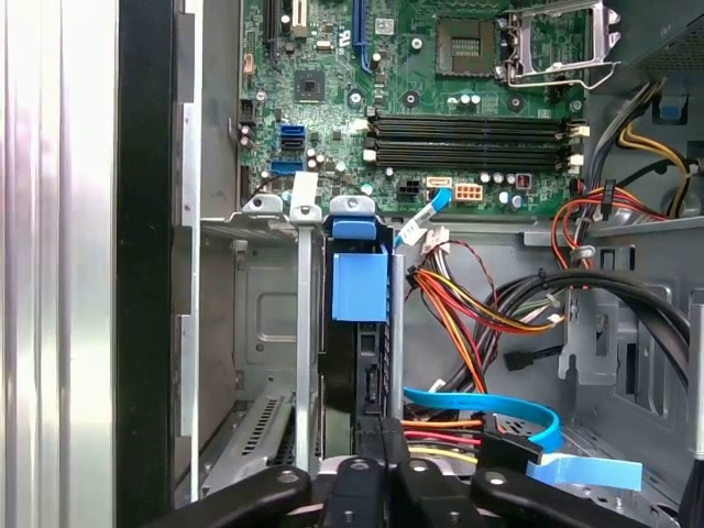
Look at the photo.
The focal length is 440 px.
Prompt: depth of the spot at pixel <12, 316> relative to the spot at pixel <120, 365>, how much more
Measure in centimetres. Use a full sentence.
Response: Taking the spot at pixel <120, 365> as the reference, the spot at pixel <12, 316> is farther away by 17.0 centimetres.

Prompt: whats closer to the camera the spot at pixel <330, 317> or the spot at pixel <274, 405>
Use a full sentence.
Response: Looking at the spot at pixel <330, 317> and the spot at pixel <274, 405>, the camera sits closer to the spot at pixel <330, 317>.

Prompt: Say whether the spot at pixel <89, 220> is located less than 20 centimetres from the camera that shot this. Return a boolean.
Response: false

